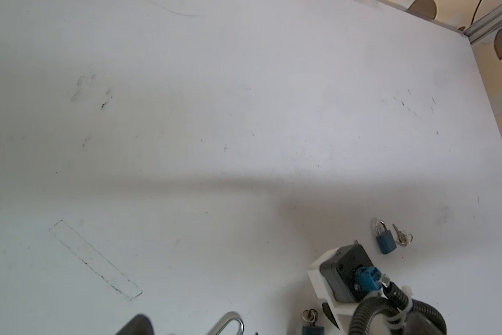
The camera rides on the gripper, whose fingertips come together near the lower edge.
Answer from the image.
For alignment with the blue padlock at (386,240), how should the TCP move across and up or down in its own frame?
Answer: Shift 14.8 cm to the right and 17.3 cm down.
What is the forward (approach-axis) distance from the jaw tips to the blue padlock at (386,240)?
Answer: 25.0 cm or so.
